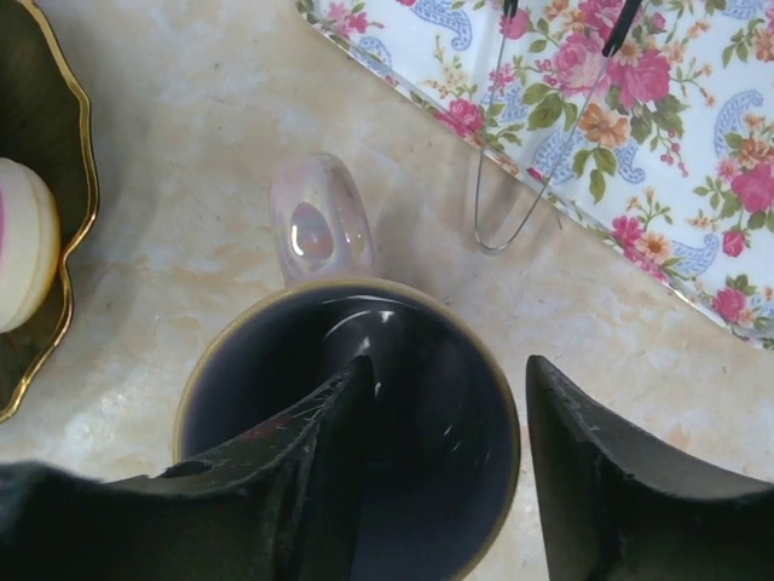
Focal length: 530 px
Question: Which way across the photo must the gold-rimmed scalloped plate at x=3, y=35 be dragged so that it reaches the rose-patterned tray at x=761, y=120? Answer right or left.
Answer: right

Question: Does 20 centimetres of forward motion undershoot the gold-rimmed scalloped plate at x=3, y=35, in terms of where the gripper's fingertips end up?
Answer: No

